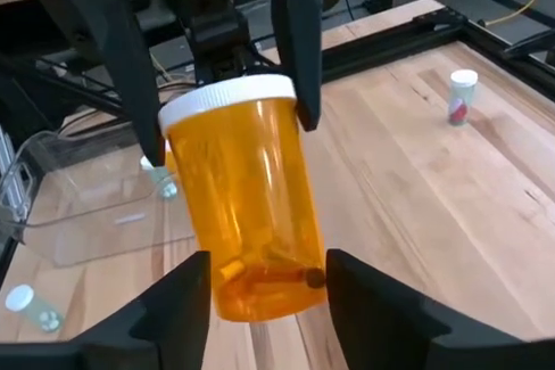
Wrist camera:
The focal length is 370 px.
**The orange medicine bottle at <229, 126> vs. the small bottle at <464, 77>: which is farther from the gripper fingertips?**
the small bottle

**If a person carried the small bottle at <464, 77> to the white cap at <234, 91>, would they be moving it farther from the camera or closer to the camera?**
closer

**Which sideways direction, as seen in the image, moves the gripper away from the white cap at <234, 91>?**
right

